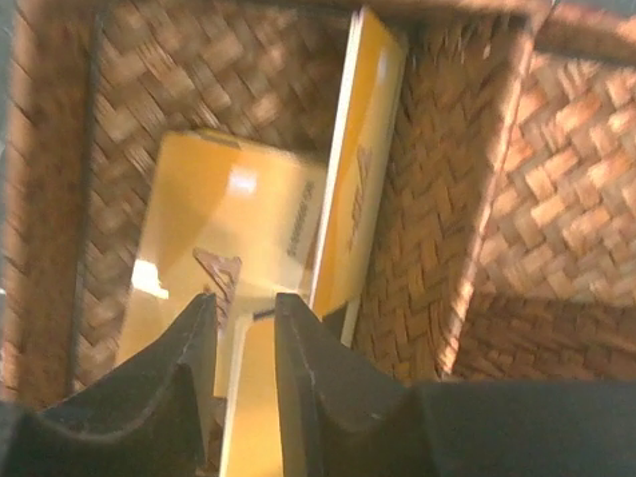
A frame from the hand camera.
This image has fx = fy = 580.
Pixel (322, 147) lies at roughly 20.8 cm from the camera.
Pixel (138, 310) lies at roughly 18.8 cm from the camera.
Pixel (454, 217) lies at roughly 15.4 cm from the camera.
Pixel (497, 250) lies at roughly 23.2 cm from the camera.
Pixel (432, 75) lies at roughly 18.2 cm from the camera.
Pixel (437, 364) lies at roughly 15.2 cm from the camera.
